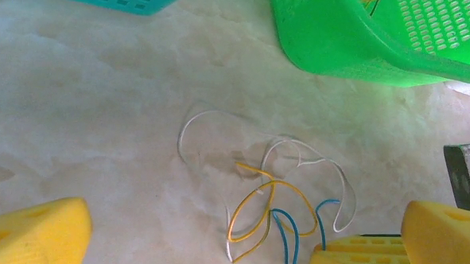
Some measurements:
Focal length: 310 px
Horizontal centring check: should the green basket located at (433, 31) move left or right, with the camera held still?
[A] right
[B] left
B
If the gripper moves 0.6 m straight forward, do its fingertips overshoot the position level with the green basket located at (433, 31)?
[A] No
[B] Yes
B
